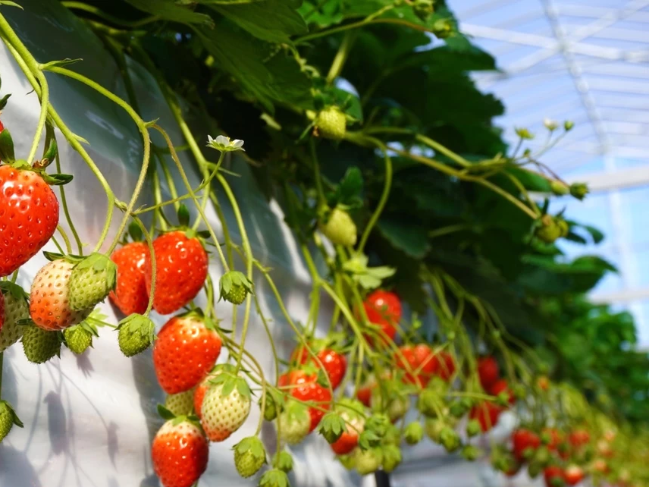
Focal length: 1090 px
[INFO] farther from lens, the drooping stem at (142, 135) or the green stem at (246, 252): The green stem
[INFO] the unripe green strawberry at (10, 318) maximum length: 1 in
[INFO] the unripe green strawberry at (10, 318) depth value: 16 in
